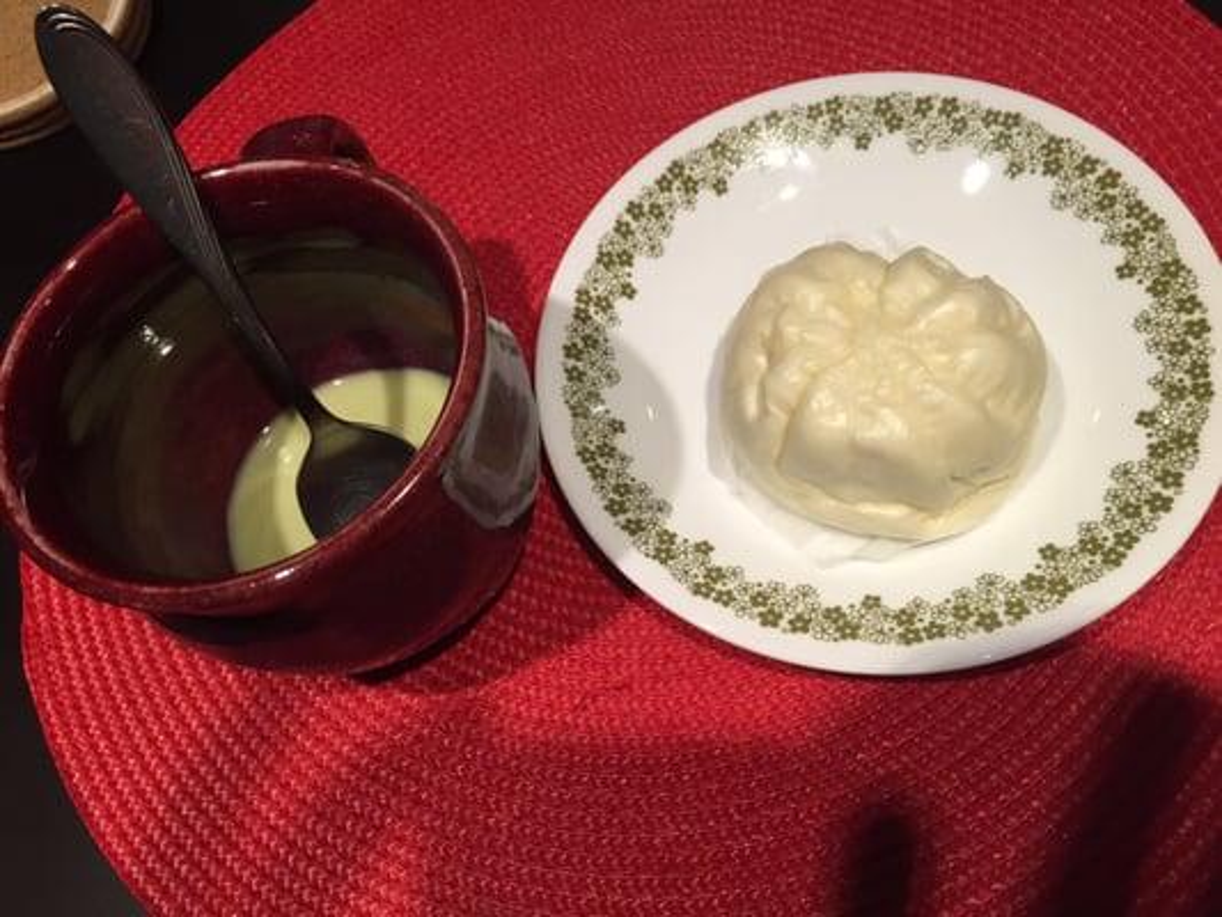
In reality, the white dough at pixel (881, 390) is 8.1 centimeters wide.
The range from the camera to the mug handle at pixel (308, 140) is 47.6 centimeters.
